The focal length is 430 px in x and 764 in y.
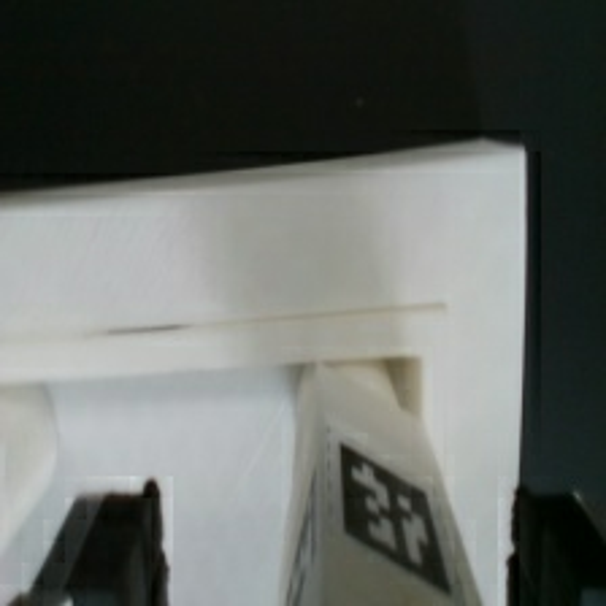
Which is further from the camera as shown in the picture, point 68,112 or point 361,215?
point 68,112

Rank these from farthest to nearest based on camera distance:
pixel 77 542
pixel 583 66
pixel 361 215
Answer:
pixel 583 66 > pixel 361 215 > pixel 77 542

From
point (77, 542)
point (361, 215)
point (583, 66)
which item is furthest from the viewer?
point (583, 66)

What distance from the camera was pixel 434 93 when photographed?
0.13 metres

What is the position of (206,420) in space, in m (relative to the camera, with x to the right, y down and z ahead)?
(-0.034, 0.023, 0.145)

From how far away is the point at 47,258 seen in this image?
114 millimetres

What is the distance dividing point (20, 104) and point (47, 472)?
0.225ft

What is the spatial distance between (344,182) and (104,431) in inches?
3.83

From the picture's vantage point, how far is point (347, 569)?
71 millimetres

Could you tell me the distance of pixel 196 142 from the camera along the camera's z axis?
13.5 centimetres

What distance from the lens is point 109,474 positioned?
149 millimetres

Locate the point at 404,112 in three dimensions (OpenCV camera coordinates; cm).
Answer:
(3.0, -3.3, 13.3)

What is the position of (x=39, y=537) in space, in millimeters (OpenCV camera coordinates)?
(-96, 48, 152)

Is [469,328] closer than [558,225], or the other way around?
[469,328]

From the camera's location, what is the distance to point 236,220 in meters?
0.11

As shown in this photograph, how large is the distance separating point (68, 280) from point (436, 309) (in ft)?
0.32

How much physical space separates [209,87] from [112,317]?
4.9 cm

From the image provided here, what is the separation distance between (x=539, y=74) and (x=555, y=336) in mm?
49

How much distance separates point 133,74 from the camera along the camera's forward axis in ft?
0.43

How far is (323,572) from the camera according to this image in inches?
2.72

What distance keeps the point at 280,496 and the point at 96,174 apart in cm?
8.5

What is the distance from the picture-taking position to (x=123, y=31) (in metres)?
0.13

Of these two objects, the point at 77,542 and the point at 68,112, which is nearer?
the point at 77,542
